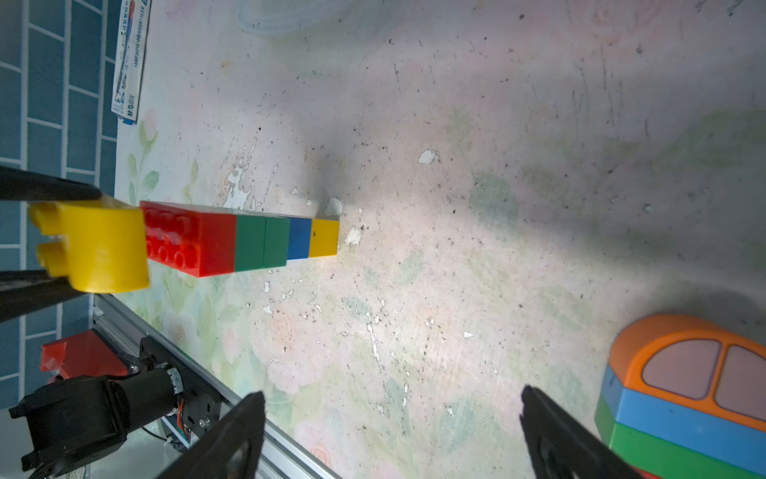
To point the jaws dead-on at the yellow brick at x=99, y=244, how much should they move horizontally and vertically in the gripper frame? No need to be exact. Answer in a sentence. Shift 114 mm left and 41 mm up.
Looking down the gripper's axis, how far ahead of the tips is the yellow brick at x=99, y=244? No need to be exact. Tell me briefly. 32 mm in the pointing direction.
